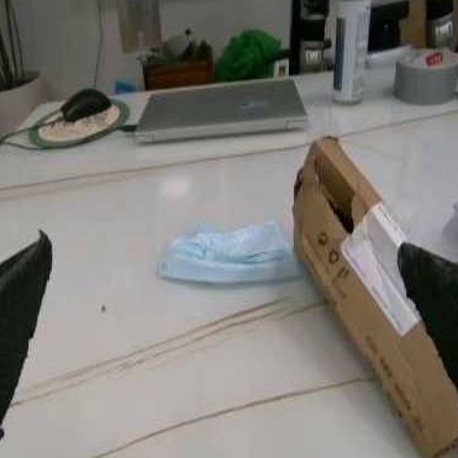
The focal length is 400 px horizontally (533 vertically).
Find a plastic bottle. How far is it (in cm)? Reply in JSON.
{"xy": [353, 10], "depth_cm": 67.3}
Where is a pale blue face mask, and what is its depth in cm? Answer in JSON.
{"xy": [254, 253], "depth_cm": 45.7}
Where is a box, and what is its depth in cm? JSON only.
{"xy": [335, 198], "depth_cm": 36.4}
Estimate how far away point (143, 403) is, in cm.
34.4
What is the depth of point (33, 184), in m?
0.676
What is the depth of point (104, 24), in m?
2.460
